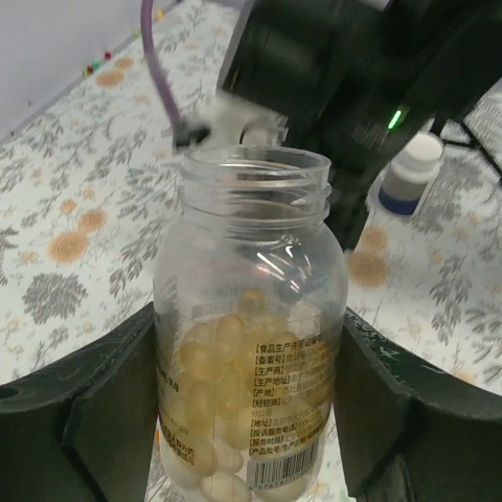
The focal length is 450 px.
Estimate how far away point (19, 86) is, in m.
0.585
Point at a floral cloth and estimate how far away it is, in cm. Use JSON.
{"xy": [8, 274], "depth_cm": 46.0}
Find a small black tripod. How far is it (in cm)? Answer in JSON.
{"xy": [474, 145], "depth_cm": 52.8}
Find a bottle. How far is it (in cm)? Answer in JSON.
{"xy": [249, 281], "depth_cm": 10.1}
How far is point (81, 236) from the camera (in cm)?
48.7
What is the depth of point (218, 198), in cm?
9.8
